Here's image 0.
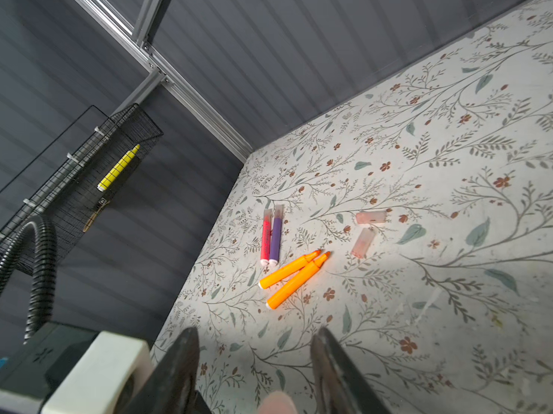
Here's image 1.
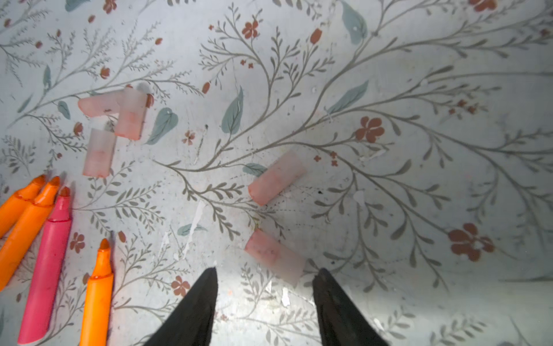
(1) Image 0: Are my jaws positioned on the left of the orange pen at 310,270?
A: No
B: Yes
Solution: B
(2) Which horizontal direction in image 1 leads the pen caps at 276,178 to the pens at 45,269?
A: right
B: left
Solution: B
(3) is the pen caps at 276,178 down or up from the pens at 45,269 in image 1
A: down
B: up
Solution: B
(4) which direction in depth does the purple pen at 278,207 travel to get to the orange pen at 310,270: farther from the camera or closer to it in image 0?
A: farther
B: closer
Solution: B
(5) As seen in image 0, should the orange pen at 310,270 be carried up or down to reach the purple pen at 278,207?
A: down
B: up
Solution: B
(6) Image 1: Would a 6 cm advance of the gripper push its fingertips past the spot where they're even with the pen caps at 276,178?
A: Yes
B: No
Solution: A
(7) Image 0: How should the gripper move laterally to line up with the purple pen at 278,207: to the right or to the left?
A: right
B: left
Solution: A
